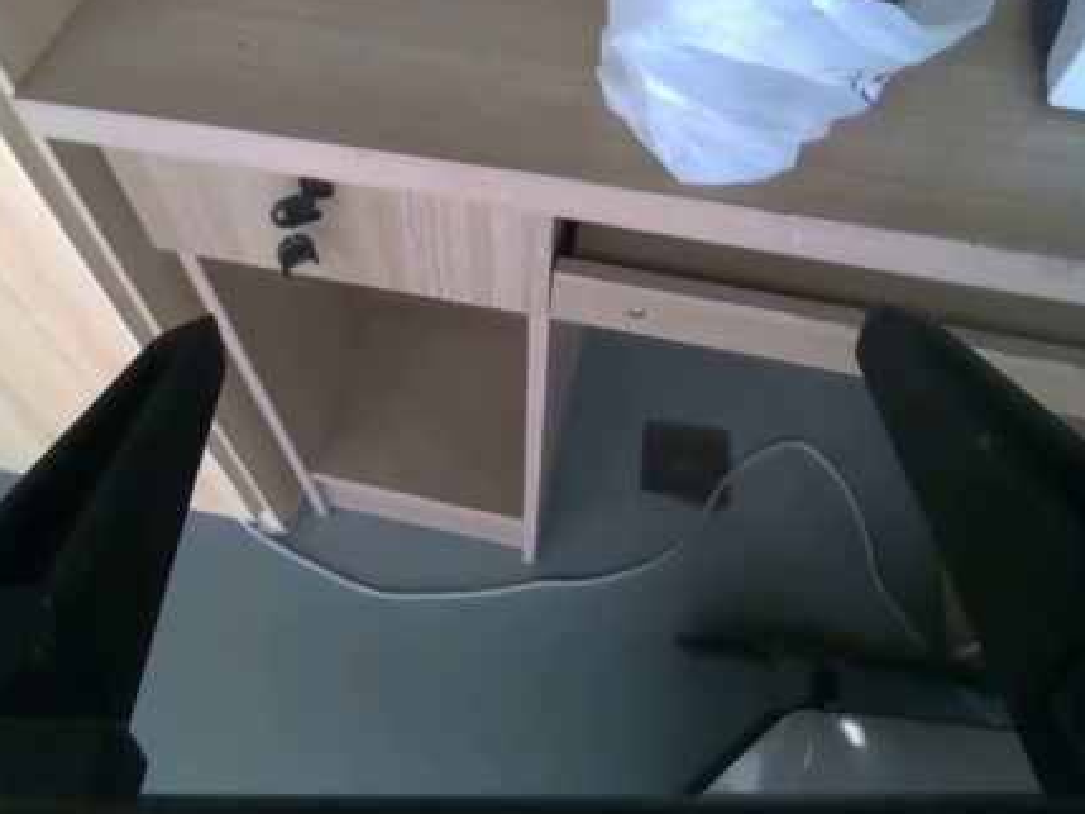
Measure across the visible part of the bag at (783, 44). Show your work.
Physical size ~ 16.3 cm
Edges: (603, 44), (952, 44)
Size in pixels = 952 - 603 = 349 px
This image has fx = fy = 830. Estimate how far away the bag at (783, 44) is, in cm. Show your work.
Depth = focal length * physical size / size in pixels = 830 * 16.3 / 349 = 38.8 cm
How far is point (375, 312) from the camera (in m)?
1.124
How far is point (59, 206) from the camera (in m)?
0.567
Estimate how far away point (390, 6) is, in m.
0.522
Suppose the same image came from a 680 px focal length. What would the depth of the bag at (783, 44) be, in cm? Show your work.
Depth = focal length * physical size / size in pixels = 680 * 16.3 / 349 = 31.8 cm
